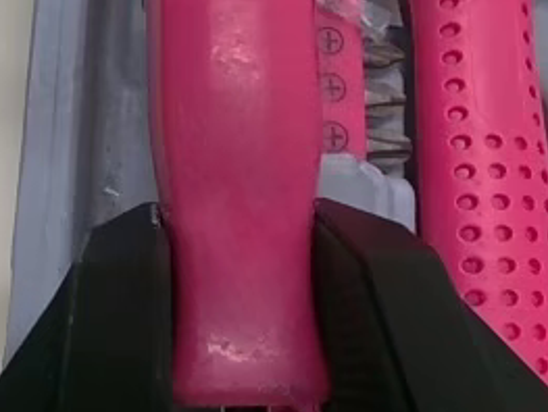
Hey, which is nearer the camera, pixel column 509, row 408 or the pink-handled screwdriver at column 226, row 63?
pixel column 509, row 408
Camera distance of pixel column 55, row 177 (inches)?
roughly 4.3 in
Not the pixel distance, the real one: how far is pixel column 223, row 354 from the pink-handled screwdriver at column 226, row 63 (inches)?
roughly 1.3 in
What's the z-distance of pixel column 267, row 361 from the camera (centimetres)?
roughly 8.5 cm
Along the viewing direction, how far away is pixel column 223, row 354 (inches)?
roughly 3.3 in
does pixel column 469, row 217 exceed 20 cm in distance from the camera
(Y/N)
N
